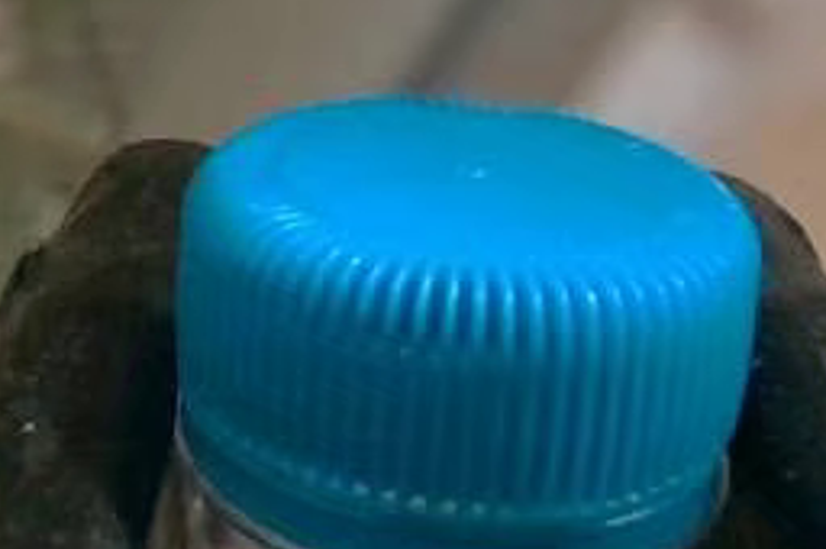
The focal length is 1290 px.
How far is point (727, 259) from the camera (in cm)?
6.5
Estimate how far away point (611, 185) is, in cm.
7.0
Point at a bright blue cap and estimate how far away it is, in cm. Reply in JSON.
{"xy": [466, 324], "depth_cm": 5.9}
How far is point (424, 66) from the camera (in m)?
0.238
